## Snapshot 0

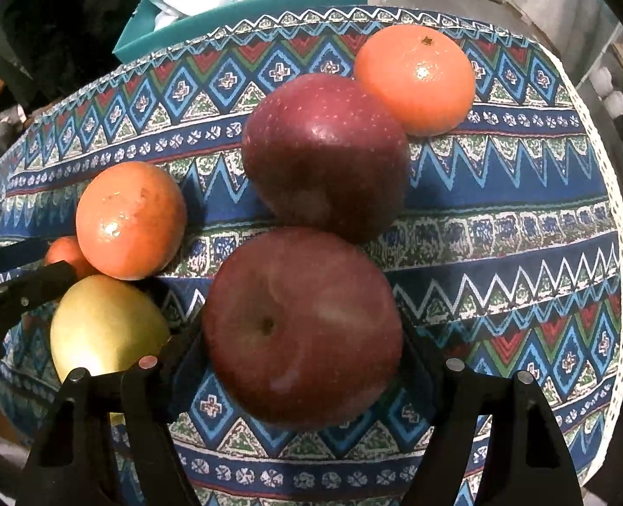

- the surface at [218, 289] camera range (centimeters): 9
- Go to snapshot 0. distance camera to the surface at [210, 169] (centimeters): 15
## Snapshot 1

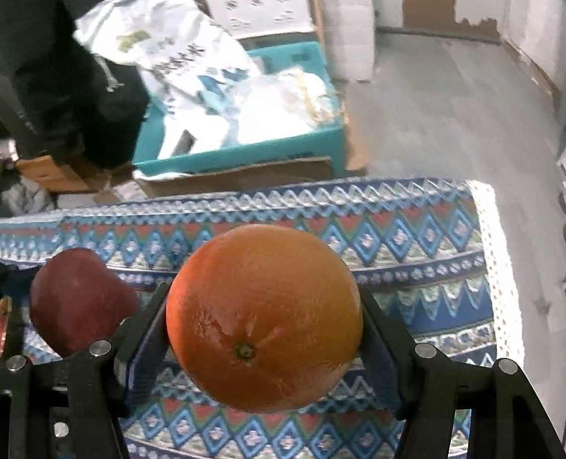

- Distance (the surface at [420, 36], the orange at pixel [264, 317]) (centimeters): 158
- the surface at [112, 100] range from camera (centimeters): 54
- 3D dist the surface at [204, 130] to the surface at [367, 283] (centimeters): 37
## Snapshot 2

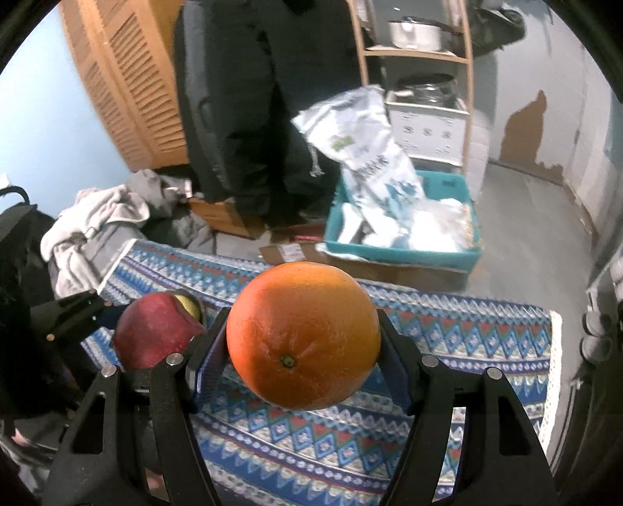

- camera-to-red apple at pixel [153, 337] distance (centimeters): 12
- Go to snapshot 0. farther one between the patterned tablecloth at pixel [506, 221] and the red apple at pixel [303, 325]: patterned tablecloth
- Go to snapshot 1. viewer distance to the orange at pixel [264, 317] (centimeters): 8
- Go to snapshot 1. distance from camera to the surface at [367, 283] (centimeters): 30
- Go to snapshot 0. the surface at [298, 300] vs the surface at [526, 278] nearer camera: surface at [298, 300]
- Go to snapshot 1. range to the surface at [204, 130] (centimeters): 49
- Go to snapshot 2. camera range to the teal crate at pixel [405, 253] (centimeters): 45
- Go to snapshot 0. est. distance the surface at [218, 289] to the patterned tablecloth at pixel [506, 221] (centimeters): 15
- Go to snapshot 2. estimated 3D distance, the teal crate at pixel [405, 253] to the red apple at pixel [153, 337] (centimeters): 45
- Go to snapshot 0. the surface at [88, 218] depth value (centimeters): 9
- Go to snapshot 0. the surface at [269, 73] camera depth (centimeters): 15
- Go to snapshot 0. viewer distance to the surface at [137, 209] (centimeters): 10
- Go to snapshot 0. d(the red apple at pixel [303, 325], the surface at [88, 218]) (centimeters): 11
